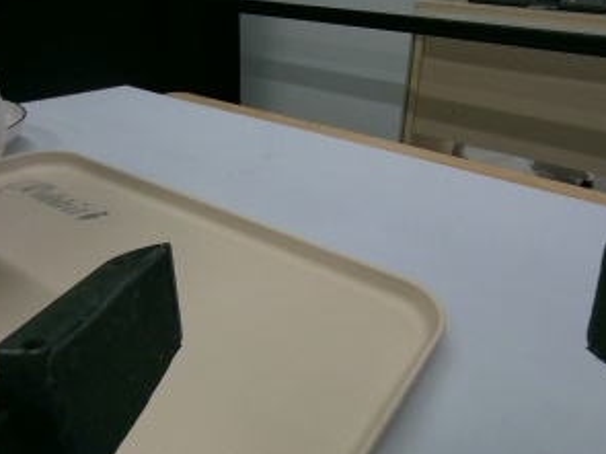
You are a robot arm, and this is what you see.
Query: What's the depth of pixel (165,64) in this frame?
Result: About 1213 millimeters
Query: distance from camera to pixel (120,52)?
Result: About 1091 millimeters
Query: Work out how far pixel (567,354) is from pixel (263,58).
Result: About 1620 millimeters
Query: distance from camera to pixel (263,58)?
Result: About 1657 millimeters
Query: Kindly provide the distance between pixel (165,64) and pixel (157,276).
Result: About 1253 millimeters
